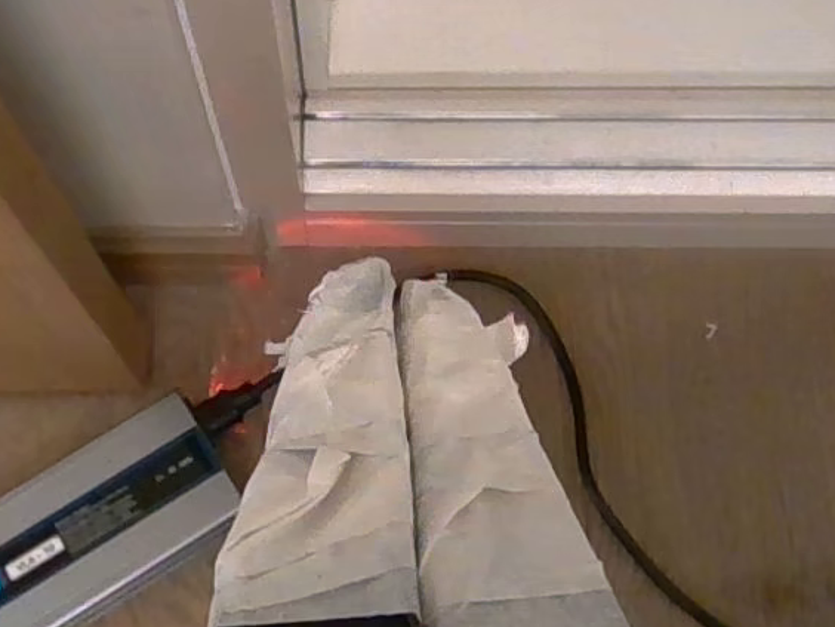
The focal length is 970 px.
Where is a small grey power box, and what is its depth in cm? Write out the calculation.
Location: (117, 513)
Opposite edges: (40, 474), (119, 602)
Size in the image = sqrt((119 - 40)**2 + (602 - 474)**2) = 150 px
Physical size ~ 10.6 cm
Distance = focal length * physical size / size in the image = 970 * 10.6 / 150 = 68.5 cm
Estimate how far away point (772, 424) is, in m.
0.719
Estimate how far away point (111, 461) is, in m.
0.690
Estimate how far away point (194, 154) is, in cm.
64.8
